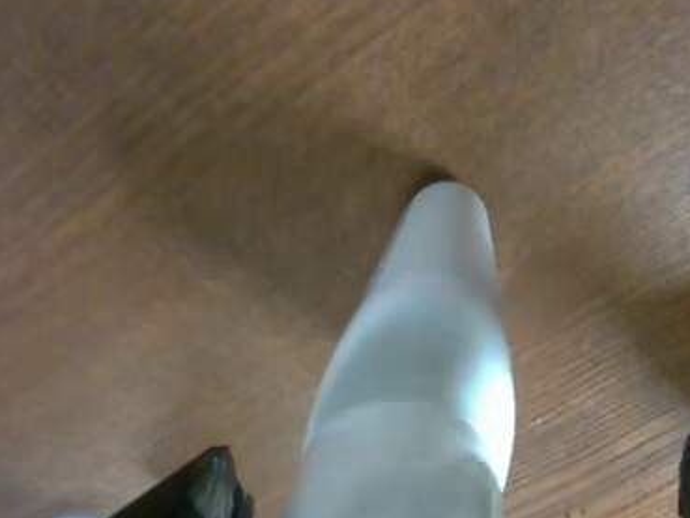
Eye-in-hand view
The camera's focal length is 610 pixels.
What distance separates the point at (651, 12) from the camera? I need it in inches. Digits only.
5.8
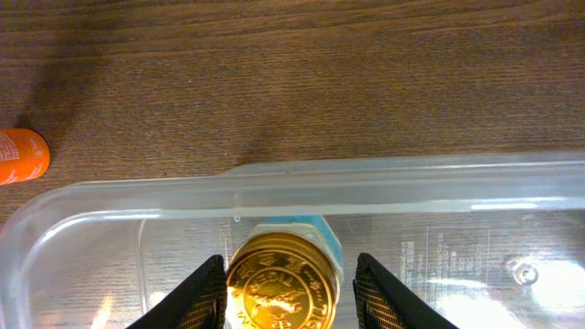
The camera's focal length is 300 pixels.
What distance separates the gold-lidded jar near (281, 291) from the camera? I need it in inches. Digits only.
3.5
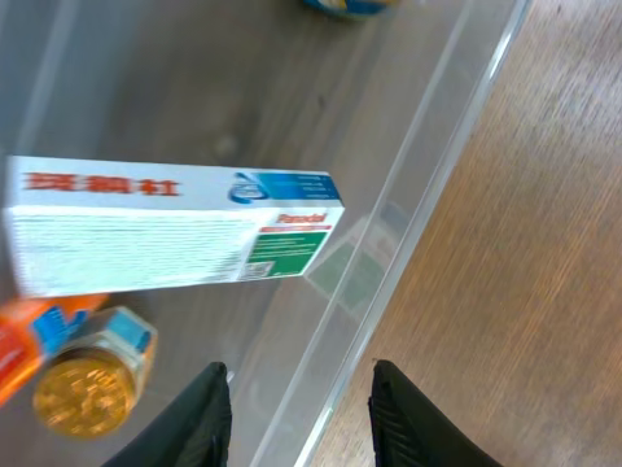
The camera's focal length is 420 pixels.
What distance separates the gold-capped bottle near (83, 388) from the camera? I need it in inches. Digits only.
6.7
